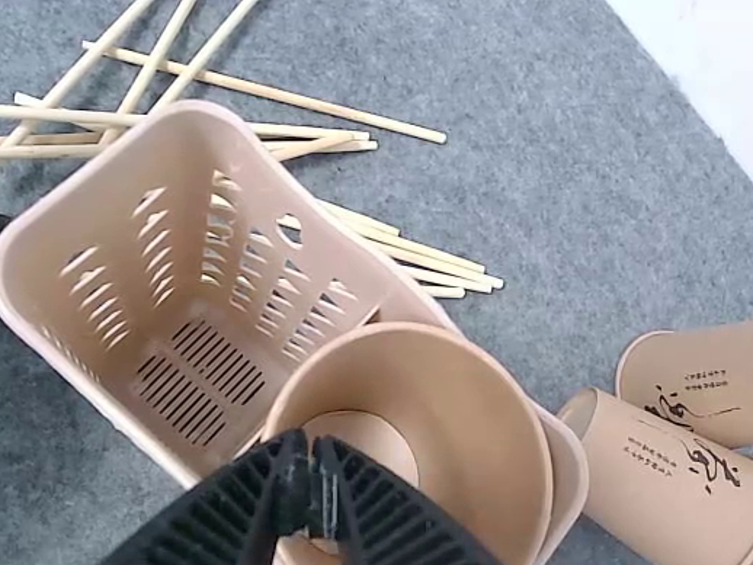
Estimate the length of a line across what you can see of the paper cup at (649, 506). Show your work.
Physical size ≈ 6.1 cm
Endpoints: (631, 548), (683, 430)
Size in the image = √((683 - 631)² + (548 - 430)²) = 129 px
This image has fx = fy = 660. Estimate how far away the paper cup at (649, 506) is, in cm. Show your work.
Depth = focal length · physical size / size in the image = 660 · 6.1 / 129 = 31.2 cm
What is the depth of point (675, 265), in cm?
40.2
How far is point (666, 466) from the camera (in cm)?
29.9
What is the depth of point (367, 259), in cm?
18.2
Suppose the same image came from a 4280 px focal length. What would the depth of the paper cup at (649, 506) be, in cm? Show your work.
Depth = focal length · physical size / size in the image = 4280 · 6.1 / 129 = 202.4 cm
